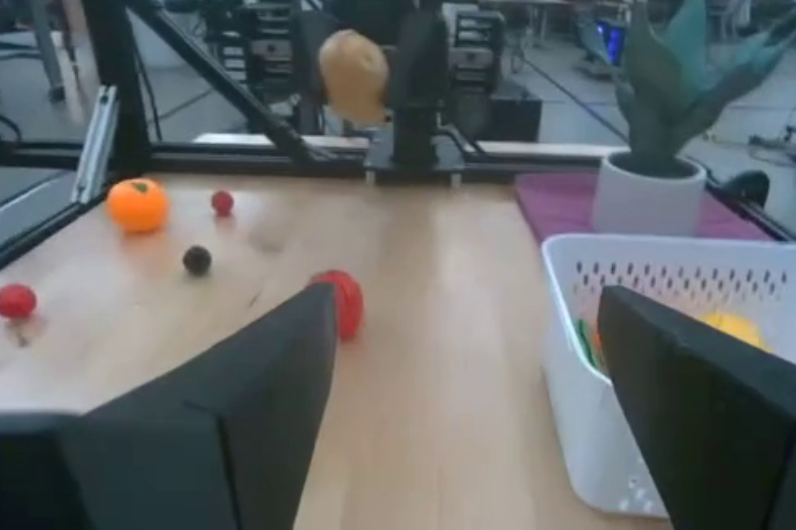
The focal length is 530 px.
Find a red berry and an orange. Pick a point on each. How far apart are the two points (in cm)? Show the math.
Red berry: pixel (15, 300), depth ≈ 38.6 cm
Orange: pixel (137, 201), depth ≈ 51.3 cm
Difference across the image ≈ 8.5 cm
Depth difference = 51.3 − 38.6 = 12.7 cm
Distance = √(difference across the image² + depth difference²) = √(8.5² + 12.7²) = 15.3 cm
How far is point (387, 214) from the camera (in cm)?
59.3
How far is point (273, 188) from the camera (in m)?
0.66
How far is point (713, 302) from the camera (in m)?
0.36
